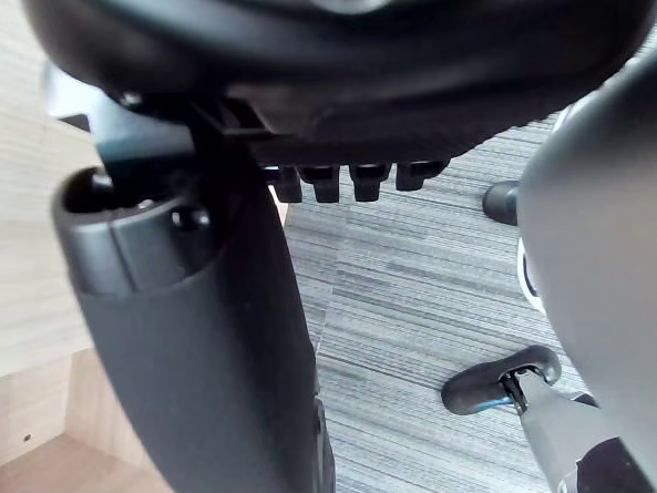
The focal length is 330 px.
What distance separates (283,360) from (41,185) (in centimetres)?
22.1

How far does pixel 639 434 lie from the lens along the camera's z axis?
4.99 inches

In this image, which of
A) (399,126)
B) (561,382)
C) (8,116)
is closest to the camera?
(399,126)

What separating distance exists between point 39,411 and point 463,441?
0.786 meters

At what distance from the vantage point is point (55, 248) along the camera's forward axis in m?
0.215

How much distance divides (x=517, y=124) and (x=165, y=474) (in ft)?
0.308

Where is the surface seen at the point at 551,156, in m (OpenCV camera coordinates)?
(0.110, -0.044, 0.164)

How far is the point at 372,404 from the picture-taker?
2.010 feet

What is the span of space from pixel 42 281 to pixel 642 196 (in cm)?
30.5

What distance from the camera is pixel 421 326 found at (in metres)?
0.589

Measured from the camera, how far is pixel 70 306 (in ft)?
0.764

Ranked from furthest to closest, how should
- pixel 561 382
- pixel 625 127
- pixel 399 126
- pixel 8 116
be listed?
pixel 561 382 → pixel 8 116 → pixel 625 127 → pixel 399 126

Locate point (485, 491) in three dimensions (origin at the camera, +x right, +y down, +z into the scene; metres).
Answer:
(0.275, 0.428, 0.572)

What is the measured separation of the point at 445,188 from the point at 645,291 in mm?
483

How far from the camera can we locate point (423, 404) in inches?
23.31

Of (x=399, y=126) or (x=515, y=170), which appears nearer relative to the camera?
(x=399, y=126)

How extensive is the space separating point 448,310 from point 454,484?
1.024ft

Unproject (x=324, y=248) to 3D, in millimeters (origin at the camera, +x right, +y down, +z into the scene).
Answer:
(-8, 4, 624)

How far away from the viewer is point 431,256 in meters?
0.582

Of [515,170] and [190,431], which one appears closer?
[190,431]

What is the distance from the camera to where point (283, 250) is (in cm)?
7.2

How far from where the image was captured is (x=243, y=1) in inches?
1.52

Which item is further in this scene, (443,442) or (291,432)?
(443,442)
